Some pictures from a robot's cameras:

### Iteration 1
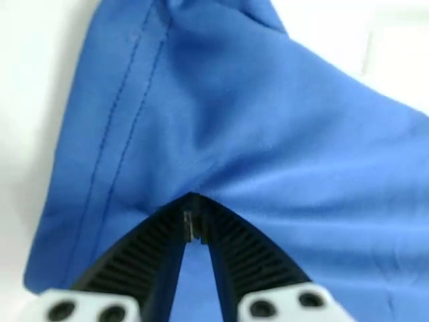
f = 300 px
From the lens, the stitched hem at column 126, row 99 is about 0.106 meters away.
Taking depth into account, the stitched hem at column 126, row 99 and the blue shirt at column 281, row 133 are 0.058 meters apart.

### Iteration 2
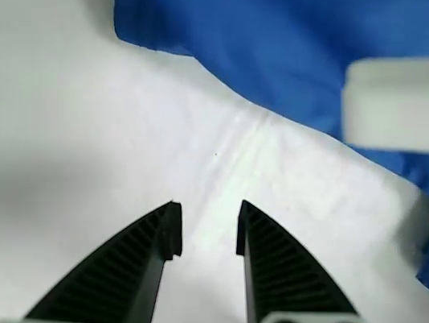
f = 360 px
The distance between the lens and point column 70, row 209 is 0.199 meters.
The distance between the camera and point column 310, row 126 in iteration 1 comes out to 0.114 meters.
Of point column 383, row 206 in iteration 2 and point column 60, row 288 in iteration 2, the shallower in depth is point column 60, row 288 in iteration 2.
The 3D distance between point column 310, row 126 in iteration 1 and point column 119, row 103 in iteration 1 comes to 0.071 meters.
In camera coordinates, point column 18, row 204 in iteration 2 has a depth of 0.197 meters.
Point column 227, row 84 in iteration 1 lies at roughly 0.105 meters from the camera.
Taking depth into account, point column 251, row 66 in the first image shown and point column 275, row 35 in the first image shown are 0.012 meters apart.
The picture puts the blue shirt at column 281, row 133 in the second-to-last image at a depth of 0.114 meters.
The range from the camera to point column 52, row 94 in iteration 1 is 0.106 meters.
